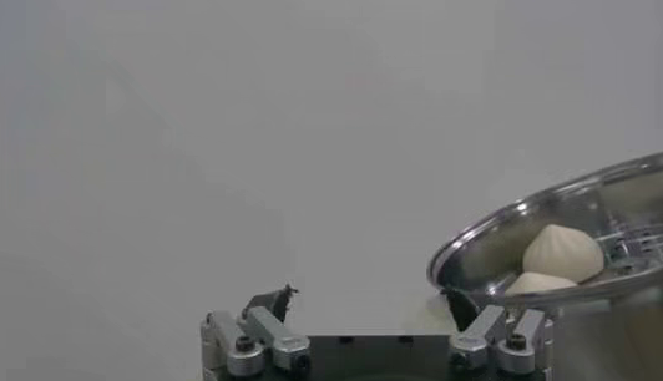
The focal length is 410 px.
the point at [54, 264] depth from viewpoint = 59.8 centimetres.
the point at [562, 16] range from camera = 60.0 centimetres.
the point at [603, 177] distance from viewpoint = 42.1 centimetres.
the point at [602, 80] camera depth = 60.9 centimetres.
